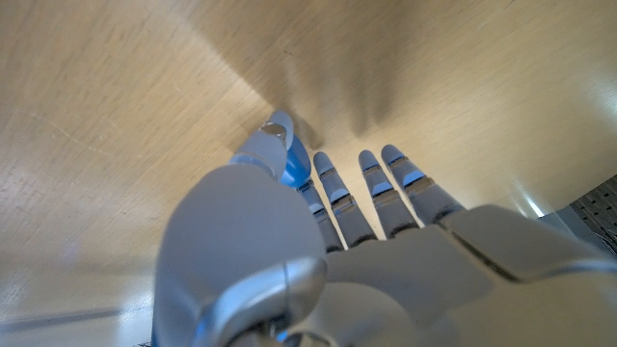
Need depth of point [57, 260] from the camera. 23.9 cm.
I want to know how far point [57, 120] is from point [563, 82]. 40.9 cm.
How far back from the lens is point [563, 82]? 20.7 cm.
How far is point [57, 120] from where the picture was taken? 13.0 cm.
